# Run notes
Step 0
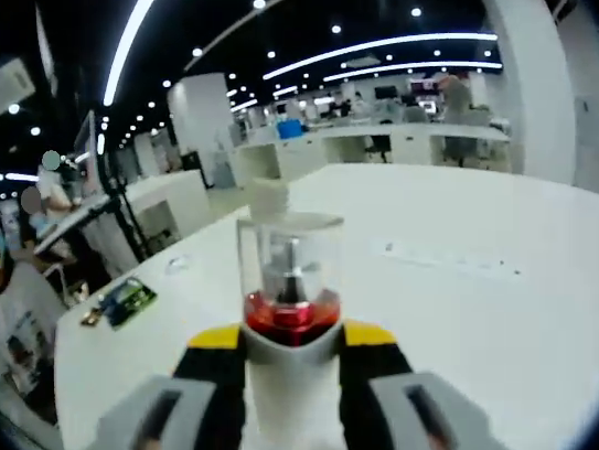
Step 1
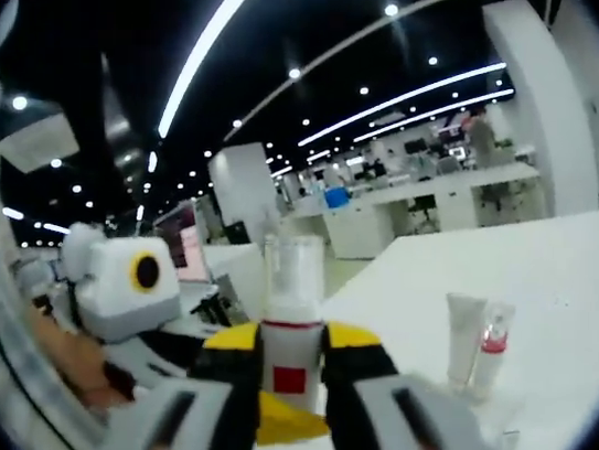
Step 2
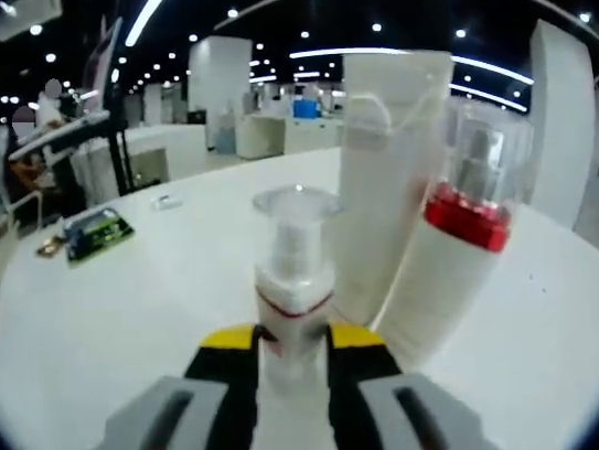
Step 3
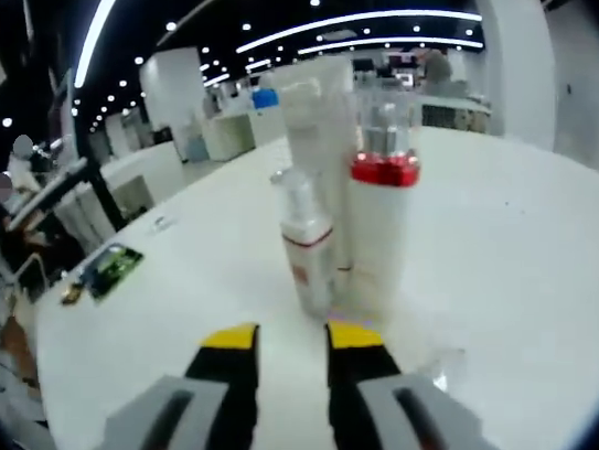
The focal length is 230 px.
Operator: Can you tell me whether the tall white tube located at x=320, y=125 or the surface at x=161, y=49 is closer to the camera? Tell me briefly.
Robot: The nearer one is the tall white tube located at x=320, y=125.
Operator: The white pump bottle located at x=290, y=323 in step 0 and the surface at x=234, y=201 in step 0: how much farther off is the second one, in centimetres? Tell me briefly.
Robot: Approximately 319 centimeters.
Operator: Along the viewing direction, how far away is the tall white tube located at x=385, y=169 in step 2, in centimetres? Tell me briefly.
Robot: It's about 9 centimeters away.
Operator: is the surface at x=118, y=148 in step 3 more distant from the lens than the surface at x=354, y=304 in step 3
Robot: yes
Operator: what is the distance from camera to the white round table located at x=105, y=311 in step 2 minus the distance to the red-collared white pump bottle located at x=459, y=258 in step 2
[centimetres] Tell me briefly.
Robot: It's 8 centimeters deeper.
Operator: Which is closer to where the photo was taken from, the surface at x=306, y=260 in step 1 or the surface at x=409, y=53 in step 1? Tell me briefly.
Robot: That's the surface at x=306, y=260 in step 1.
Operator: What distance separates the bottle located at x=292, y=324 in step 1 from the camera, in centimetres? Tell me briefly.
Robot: Roughly 9 centimeters from the viewpoint.
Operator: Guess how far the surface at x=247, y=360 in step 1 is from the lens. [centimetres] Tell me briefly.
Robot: Its depth is about 7 centimeters.
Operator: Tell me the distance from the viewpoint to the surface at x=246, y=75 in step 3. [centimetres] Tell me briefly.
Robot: The surface at x=246, y=75 in step 3 sits about 470 centimeters away.
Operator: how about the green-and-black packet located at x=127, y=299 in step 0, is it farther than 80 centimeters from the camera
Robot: no
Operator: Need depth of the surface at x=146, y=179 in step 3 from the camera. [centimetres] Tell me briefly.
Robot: I'd estimate 154 centimeters.
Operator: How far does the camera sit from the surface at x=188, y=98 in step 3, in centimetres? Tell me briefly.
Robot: The camera is 357 centimeters from the surface at x=188, y=98 in step 3.
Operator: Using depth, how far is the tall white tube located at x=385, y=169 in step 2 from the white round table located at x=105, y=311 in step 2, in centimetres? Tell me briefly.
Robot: Just about 25 centimeters.
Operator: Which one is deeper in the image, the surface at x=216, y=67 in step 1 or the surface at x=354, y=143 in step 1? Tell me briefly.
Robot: The farther one is the surface at x=354, y=143 in step 1.
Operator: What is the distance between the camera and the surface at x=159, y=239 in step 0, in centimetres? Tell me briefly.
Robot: Estimated at 198 centimeters.
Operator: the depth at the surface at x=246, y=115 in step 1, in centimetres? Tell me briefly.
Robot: Looks like 355 centimeters.
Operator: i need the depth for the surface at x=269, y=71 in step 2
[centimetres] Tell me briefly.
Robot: The camera is 466 centimeters from the surface at x=269, y=71 in step 2.
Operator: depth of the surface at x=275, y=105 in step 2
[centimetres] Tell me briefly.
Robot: Roughly 298 centimeters from the viewpoint.
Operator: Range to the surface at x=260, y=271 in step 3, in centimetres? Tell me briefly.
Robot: Estimated at 25 centimeters.
